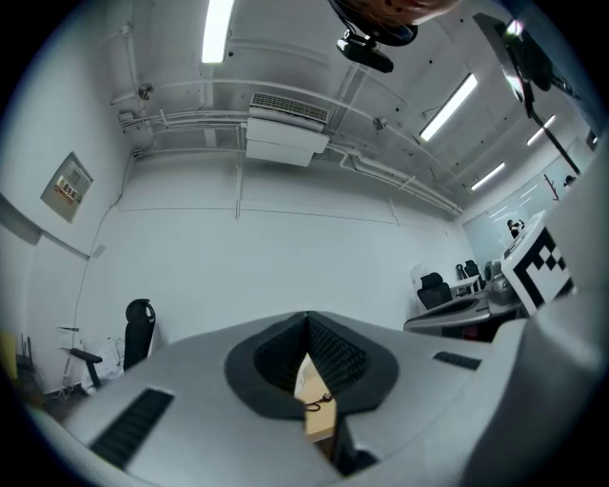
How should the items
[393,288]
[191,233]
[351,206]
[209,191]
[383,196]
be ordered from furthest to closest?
[383,196]
[351,206]
[393,288]
[209,191]
[191,233]

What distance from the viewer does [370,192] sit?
2.323 meters

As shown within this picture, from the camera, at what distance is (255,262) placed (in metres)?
1.274

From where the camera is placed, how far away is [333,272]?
58.31 inches

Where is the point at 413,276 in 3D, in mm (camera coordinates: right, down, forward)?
(1586, 499, 1816)

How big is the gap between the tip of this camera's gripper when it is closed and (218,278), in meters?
1.287

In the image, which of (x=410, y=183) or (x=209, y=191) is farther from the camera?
(x=410, y=183)

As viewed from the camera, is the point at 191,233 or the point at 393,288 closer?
the point at 191,233

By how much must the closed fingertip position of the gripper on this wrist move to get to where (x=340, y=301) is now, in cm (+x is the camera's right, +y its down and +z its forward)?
(33.4, 53.7, 126.3)

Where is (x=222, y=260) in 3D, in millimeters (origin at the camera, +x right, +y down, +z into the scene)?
(-754, 157, 1180)

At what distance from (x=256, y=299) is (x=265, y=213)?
880 mm

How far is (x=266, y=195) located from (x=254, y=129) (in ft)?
2.433

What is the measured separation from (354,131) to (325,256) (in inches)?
80.65

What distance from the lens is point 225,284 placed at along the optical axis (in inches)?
43.80

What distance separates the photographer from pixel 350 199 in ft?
6.750

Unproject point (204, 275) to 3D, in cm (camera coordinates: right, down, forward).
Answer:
(-88.4, 28.3, 107.8)

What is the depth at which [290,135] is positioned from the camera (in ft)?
4.470

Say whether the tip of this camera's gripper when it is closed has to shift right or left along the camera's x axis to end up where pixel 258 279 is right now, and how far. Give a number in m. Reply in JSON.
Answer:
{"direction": "left", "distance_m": 0.434}

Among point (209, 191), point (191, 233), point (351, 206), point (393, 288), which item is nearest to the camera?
point (191, 233)

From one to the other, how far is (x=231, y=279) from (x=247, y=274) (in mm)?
147

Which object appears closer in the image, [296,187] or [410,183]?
[296,187]

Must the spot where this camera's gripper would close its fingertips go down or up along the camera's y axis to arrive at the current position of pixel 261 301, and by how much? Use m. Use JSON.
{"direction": "down", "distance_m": 0.457}

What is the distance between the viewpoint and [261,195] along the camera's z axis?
62.61 inches

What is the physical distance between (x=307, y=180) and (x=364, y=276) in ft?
4.855

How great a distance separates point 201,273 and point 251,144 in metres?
1.450

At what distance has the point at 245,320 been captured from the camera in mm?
1049

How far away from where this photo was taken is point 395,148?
2265 mm
